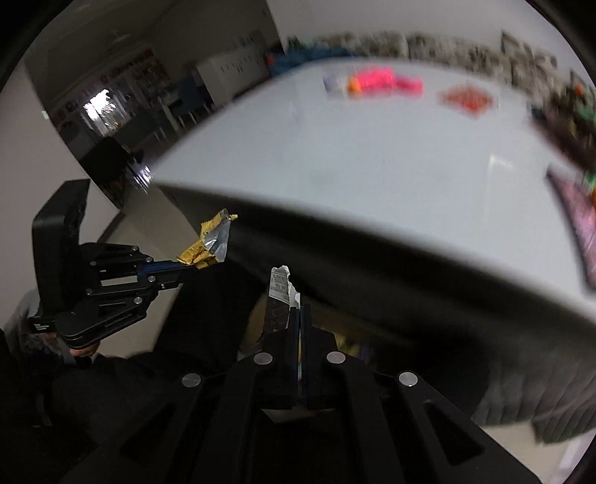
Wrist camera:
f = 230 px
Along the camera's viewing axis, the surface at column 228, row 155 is 292 mm out.
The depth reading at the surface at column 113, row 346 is 1048 mm.
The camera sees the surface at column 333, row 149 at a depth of 231 mm.
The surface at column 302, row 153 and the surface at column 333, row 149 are 35 mm apart.
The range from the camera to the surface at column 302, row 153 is 241 mm.
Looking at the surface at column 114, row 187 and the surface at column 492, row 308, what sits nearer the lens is the surface at column 492, row 308.
